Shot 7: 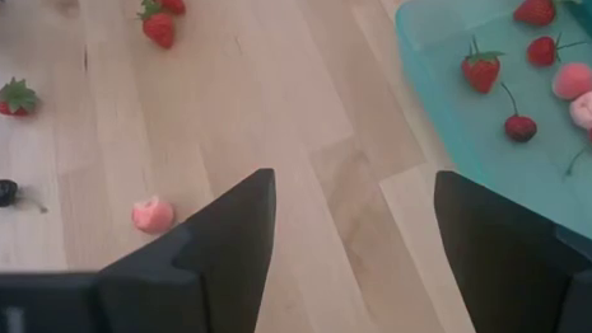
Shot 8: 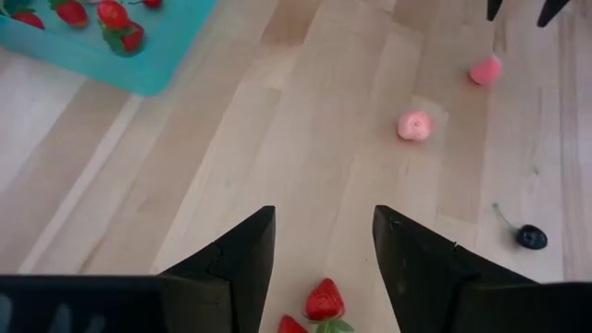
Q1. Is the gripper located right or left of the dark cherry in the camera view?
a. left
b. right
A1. a

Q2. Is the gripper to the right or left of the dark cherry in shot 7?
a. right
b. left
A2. a

